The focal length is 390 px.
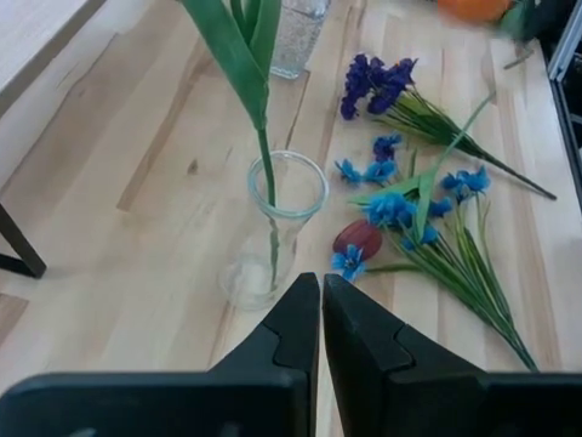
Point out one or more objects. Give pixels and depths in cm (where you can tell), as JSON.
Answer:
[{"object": "blue spray", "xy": [416, 208], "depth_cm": 33.5}, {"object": "vase", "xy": [285, 208]}]

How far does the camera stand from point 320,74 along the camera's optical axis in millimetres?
437

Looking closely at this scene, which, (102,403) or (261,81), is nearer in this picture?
(102,403)

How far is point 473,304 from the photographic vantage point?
33.4cm

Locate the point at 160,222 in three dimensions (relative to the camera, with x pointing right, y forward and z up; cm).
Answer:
(-11.0, 32.8, -0.4)

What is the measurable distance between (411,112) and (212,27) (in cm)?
32.6

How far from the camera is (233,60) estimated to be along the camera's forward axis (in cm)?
15.8

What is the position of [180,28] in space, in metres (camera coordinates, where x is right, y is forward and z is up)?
(-0.122, 0.427, 0.208)

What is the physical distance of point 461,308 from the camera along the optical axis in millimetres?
345

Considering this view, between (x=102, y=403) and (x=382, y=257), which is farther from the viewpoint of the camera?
(x=382, y=257)

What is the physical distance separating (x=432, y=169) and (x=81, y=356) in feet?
1.139

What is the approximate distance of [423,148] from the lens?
41.7 centimetres

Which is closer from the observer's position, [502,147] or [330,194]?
[330,194]

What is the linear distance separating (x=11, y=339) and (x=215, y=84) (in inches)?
11.23

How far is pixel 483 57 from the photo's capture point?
0.502 meters

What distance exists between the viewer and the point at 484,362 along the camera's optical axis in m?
0.328

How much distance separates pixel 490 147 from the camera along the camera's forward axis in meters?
0.435

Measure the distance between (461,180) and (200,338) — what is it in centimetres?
27.6
